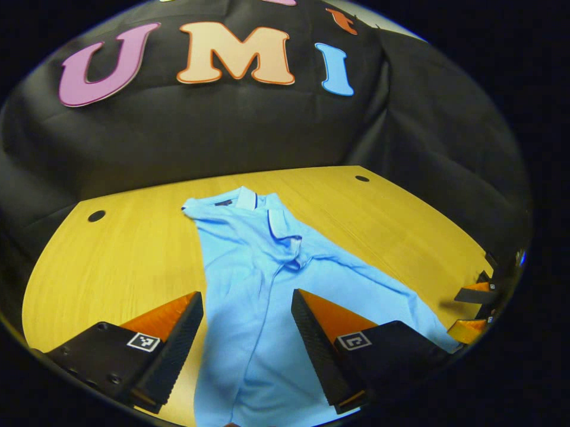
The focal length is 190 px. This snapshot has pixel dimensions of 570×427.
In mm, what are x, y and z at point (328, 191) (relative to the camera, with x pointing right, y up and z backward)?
(117, 67, -498)

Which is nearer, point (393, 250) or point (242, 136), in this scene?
point (393, 250)

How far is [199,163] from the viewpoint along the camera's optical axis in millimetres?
470

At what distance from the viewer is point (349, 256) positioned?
0.909 feet

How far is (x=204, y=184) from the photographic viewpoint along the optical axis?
47.5cm

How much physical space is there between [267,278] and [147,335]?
183 mm

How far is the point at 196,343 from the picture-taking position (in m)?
0.138

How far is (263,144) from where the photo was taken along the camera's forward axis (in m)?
0.528

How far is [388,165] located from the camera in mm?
823

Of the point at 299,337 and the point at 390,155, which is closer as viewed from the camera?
the point at 299,337

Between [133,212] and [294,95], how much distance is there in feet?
1.874

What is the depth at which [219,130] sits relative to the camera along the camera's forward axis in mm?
441

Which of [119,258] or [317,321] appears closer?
[317,321]

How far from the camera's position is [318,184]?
53.2 centimetres

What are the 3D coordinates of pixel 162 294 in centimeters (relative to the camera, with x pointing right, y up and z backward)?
(-14.7, -11.7, -18.1)

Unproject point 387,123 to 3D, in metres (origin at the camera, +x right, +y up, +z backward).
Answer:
(0.497, 0.463, -0.690)

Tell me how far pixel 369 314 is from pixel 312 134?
584 millimetres

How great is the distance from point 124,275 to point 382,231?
47.0 cm

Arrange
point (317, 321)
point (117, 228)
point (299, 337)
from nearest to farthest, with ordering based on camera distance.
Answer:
point (317, 321)
point (299, 337)
point (117, 228)

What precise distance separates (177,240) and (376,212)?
0.436m

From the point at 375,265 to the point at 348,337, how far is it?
0.237 metres

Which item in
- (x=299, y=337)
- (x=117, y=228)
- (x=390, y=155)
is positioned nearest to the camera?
(x=299, y=337)

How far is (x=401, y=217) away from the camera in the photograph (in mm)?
421
